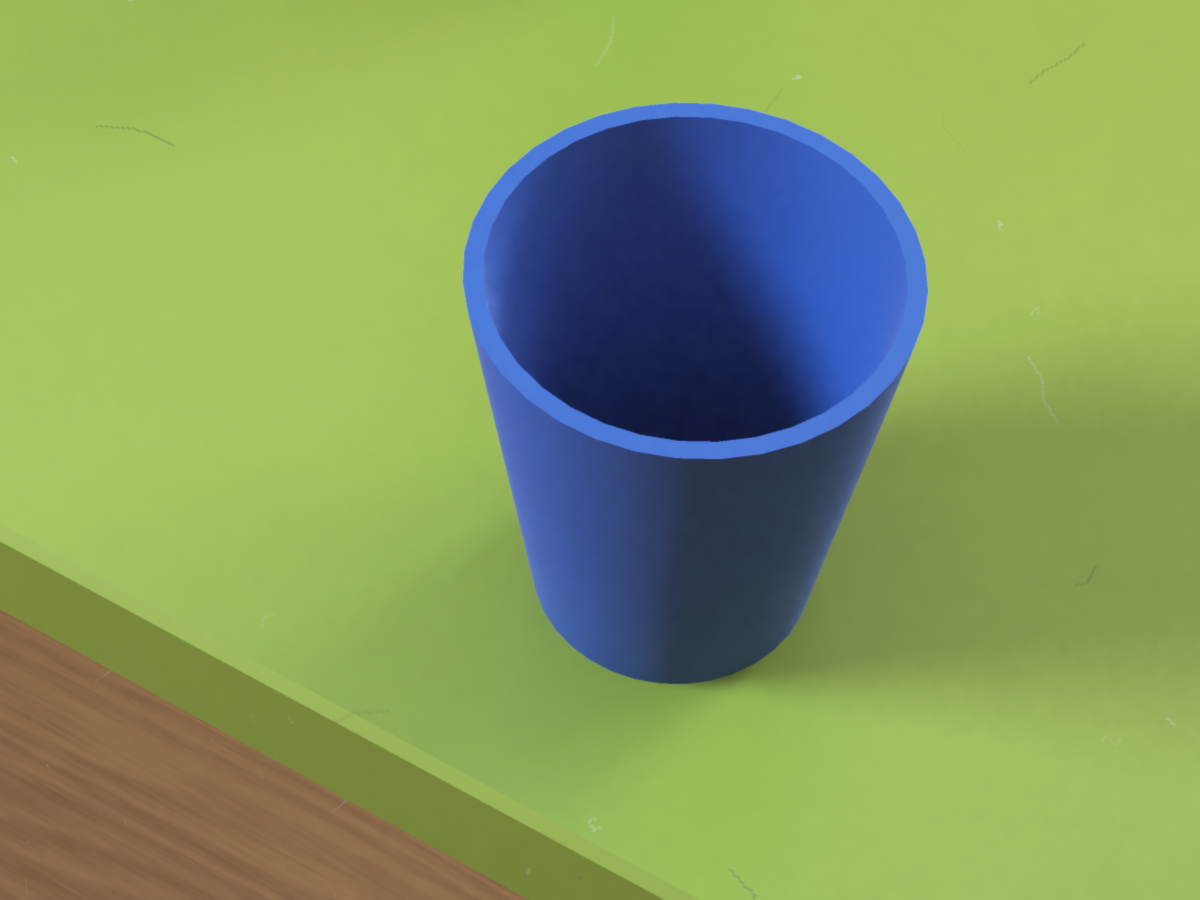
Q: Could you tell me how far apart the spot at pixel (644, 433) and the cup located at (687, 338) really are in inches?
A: 0.9 in
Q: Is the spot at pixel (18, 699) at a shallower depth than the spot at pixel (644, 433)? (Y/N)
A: N
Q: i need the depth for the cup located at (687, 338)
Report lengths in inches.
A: 17.1 in
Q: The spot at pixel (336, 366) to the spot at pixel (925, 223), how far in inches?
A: 4.6 in
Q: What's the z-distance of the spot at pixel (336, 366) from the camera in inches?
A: 18.5 in
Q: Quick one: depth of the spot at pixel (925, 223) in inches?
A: 19.4 in
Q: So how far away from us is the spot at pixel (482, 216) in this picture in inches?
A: 15.3 in
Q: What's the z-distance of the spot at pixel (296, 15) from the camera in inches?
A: 20.6 in
